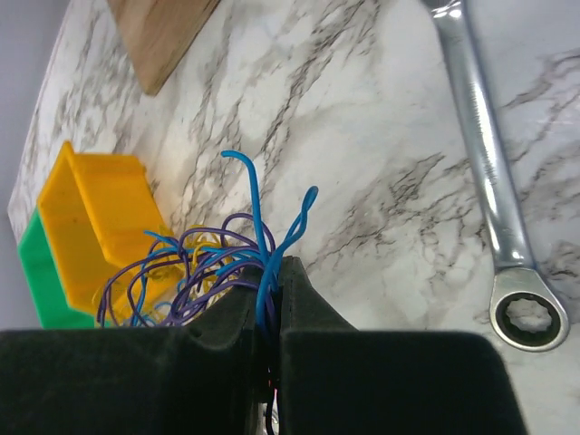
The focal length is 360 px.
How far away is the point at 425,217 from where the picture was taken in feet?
0.730

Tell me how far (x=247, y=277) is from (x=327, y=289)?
167 millimetres

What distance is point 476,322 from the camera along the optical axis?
0.687 feet

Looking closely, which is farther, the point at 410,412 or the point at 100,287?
the point at 100,287

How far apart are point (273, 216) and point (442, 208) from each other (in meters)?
0.138

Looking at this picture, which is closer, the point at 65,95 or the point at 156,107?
the point at 156,107

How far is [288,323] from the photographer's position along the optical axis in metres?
0.079

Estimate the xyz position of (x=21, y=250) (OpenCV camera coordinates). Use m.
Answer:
(-0.374, 0.043, 0.484)

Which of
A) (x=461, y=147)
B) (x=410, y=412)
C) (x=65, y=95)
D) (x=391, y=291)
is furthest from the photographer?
(x=65, y=95)

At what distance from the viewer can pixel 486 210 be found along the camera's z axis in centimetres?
19.7

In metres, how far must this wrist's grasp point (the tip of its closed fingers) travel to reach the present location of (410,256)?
0.116

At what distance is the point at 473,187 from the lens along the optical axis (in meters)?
0.204

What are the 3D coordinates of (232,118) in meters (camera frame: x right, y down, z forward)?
(-0.054, -0.091, 0.321)

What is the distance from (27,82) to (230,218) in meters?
0.531

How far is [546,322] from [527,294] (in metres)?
0.019

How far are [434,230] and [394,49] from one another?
0.117m

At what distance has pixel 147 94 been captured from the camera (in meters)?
0.387

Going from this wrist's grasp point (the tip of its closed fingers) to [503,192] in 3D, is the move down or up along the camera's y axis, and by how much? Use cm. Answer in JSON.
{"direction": "up", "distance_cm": 3.4}

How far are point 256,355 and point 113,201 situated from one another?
0.343 meters

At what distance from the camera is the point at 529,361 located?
19.4 cm

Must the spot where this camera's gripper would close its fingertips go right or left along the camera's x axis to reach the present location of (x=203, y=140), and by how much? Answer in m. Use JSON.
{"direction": "left", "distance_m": 0.081}

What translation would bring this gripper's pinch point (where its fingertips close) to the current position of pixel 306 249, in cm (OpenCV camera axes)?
(1.7, 0.4, 13.4)

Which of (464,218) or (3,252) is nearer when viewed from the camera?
(464,218)

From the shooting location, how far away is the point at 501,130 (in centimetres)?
19.2

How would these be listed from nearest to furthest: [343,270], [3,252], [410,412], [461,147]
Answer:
[410,412], [461,147], [343,270], [3,252]

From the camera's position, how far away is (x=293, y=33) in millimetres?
272

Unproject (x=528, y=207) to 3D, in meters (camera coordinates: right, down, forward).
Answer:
(0.126, -0.006, 0.188)
